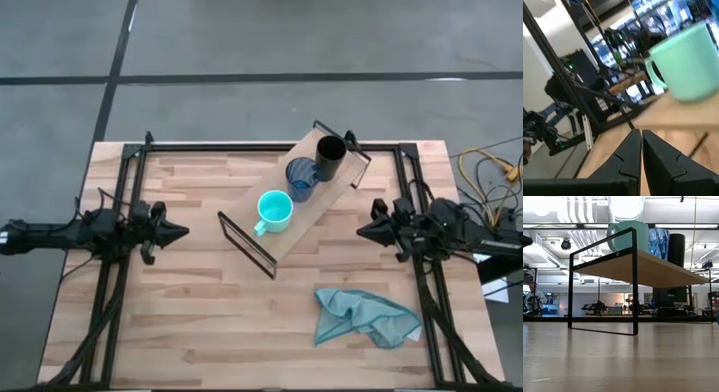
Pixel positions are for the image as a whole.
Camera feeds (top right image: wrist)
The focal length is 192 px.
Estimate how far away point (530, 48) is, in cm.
407.4
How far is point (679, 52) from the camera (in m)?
0.235
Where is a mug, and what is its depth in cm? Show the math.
Location: (687, 61)
Endpoints: (671, 36), (698, 99)
Size in pixels = sqrt((698 - 671)**2 + (99 - 36)**2) = 69 px
True size ~ 9.0 cm
Distance from the camera = focal length * true size / size in pixels = 192 * 9.0 / 69 = 25.0 cm
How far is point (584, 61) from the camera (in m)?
2.889
